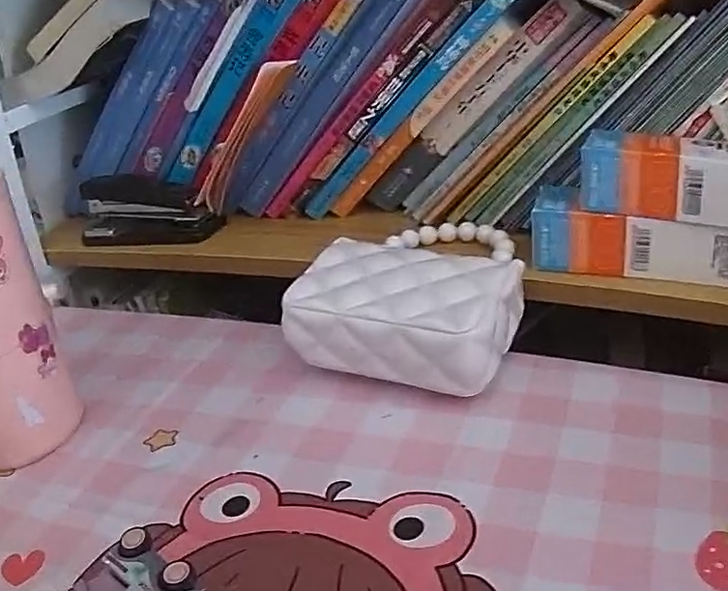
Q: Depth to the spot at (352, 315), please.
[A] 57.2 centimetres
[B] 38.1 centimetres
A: [B] 38.1 centimetres
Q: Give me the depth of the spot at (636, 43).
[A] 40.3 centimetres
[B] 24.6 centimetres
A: [A] 40.3 centimetres
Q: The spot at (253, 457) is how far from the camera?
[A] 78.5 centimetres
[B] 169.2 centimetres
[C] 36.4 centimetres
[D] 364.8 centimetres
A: [C] 36.4 centimetres
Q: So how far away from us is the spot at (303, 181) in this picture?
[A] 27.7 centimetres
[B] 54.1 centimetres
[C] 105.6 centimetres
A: [B] 54.1 centimetres
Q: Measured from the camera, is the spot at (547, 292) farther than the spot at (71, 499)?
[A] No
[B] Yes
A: [B] Yes
